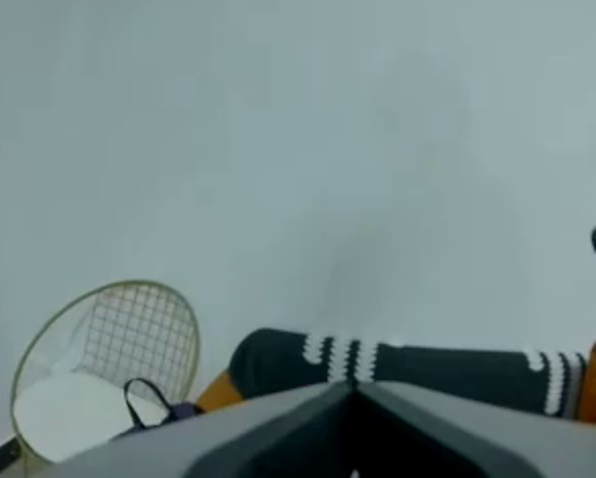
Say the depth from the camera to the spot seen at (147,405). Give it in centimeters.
76.4 cm.

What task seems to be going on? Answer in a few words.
Possibly reaching for a dark, white-striped item

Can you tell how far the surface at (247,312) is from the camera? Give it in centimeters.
83.6 cm.

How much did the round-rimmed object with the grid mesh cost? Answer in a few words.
Can't tell from the photo

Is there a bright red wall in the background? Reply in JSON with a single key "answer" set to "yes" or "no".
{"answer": "no"}

